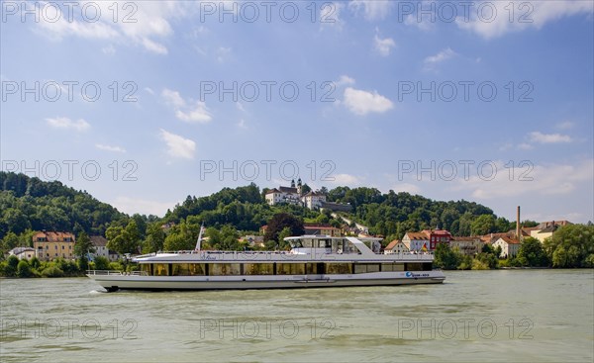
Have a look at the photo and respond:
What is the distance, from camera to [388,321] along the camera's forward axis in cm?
2219

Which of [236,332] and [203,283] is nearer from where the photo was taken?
[236,332]

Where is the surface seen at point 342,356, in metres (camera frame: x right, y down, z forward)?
(1.16, 4.51, 15.53)

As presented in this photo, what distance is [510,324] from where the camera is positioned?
21.7m

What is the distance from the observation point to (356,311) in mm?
25812

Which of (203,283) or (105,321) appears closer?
(105,321)

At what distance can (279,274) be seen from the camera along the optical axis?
129ft

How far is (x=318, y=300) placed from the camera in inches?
1224

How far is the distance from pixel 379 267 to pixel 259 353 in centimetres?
2638

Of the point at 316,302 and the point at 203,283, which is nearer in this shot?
the point at 316,302

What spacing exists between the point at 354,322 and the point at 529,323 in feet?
20.9

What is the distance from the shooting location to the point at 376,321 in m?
22.2

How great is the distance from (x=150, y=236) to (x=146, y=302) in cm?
5097

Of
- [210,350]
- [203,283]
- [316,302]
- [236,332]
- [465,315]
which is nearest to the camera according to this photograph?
[210,350]

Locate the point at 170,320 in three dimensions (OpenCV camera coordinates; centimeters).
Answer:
(-478, 529, 2288)

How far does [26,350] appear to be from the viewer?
16875 millimetres

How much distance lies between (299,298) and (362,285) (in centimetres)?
927

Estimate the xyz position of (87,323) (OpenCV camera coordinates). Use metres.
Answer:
(-7.67, 5.22, 22.09)

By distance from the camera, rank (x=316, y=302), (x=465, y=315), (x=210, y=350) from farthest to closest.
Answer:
(x=316, y=302), (x=465, y=315), (x=210, y=350)

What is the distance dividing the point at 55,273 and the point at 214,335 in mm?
52522

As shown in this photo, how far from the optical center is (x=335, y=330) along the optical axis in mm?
19938

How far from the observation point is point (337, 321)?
2219 centimetres

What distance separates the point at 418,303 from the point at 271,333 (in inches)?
476
